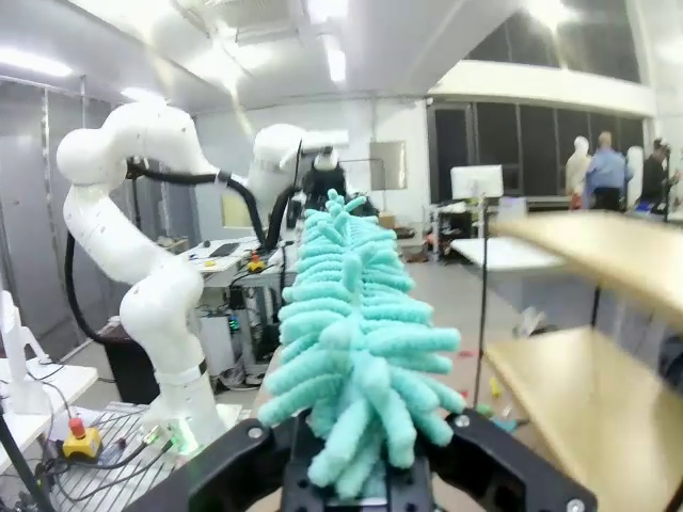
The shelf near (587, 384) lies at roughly thirty-eight centimetres from the camera.
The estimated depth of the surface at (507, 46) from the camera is five hundred five centimetres.
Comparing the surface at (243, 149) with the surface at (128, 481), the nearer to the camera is the surface at (128, 481).
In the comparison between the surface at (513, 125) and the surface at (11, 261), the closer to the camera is the surface at (11, 261).
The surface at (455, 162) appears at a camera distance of six hundred twenty centimetres.
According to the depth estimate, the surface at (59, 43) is one hundred ninety-seven centimetres from the camera.
